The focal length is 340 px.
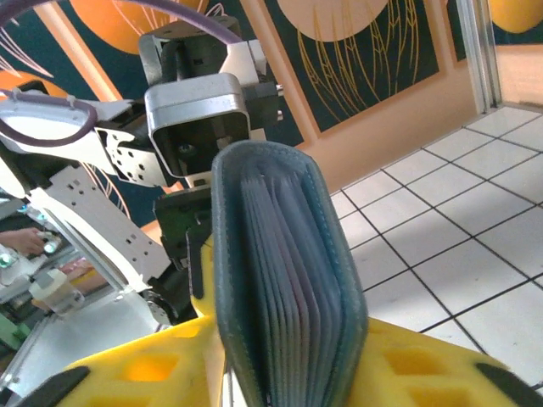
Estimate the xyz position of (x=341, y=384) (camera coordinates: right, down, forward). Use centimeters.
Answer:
(1.5, 3.7, 6.9)

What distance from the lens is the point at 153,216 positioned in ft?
2.67

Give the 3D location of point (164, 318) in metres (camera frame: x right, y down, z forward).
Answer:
(-0.163, 0.169, 0.507)

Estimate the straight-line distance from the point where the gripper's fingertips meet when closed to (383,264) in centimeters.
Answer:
46.1

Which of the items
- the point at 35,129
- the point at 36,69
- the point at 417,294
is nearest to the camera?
the point at 35,129

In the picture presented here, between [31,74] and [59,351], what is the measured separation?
0.60 meters

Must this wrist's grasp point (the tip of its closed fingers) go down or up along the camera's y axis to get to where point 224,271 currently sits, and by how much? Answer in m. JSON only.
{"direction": "up", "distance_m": 0.021}

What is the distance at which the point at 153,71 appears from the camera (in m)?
0.24

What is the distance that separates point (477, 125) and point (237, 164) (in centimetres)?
79.2

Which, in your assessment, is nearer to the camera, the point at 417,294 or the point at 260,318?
the point at 260,318

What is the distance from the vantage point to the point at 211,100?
0.469 feet

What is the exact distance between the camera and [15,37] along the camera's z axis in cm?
63.0

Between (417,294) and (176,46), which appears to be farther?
(417,294)

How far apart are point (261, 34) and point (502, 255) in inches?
23.05

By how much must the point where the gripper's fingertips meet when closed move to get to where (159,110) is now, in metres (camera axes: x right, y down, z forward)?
(-0.050, -0.076, 0.050)

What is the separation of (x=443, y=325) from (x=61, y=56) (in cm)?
79.8

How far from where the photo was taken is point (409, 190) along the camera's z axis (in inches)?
25.26

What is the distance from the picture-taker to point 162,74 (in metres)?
0.22

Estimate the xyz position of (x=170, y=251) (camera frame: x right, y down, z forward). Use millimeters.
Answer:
(-62, 27, 204)

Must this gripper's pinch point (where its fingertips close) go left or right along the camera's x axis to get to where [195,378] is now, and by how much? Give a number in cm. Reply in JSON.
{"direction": "left", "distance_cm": 1.7}

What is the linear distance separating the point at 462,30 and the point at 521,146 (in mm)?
319

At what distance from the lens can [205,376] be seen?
73 mm

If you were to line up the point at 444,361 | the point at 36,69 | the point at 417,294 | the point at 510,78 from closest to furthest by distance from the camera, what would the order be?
the point at 444,361 → the point at 417,294 → the point at 36,69 → the point at 510,78

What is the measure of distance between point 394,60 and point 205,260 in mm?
745

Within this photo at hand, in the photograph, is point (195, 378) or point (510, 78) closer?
point (195, 378)

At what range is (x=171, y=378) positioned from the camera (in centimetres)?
6.0

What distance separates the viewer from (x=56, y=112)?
0.33m
